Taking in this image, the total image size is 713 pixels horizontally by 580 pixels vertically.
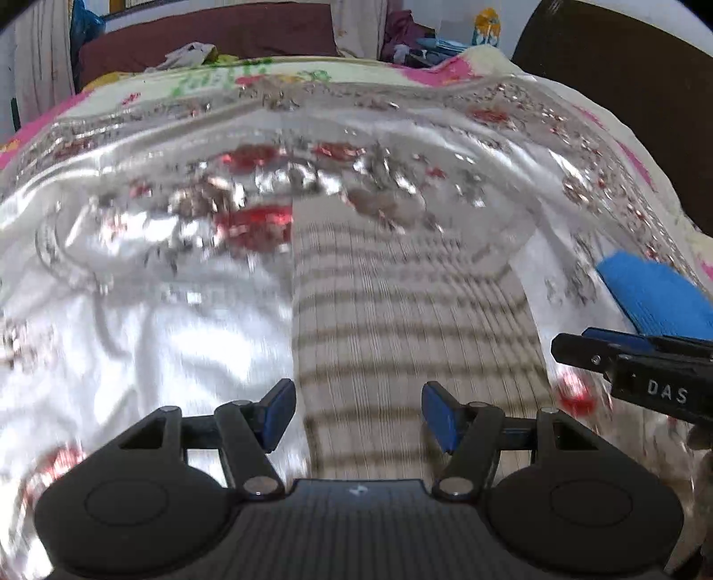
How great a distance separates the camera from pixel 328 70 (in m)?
0.814

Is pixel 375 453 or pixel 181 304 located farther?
pixel 181 304

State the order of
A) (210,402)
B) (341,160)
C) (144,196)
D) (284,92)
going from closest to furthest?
1. (210,402)
2. (144,196)
3. (341,160)
4. (284,92)

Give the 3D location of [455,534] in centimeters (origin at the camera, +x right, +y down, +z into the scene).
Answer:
(1.7, 3.9, 4.6)

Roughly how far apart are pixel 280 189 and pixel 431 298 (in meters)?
0.242

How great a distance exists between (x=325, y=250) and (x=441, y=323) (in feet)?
0.343

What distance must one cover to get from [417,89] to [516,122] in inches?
11.98

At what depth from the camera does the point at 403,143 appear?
0.507 metres

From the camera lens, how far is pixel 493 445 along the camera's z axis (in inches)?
2.99

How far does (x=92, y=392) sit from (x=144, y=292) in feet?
0.338

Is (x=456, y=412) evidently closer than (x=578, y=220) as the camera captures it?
Yes

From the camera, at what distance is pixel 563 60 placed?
79.0 cm

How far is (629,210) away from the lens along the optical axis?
0.470m

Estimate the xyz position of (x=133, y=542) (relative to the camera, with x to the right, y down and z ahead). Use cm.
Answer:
(-3.8, 3.9, 3.6)

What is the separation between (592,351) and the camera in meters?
0.143

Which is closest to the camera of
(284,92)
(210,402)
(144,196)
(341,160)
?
(210,402)

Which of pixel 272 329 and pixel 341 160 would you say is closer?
pixel 272 329

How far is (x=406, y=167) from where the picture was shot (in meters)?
0.445

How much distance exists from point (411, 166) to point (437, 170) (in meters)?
0.040

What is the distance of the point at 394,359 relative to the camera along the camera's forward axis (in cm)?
19.7

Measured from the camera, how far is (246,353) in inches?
9.37

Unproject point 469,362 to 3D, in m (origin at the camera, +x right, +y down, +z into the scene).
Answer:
(0.074, 0.034, 0.211)

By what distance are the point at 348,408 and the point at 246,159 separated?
1.242 feet
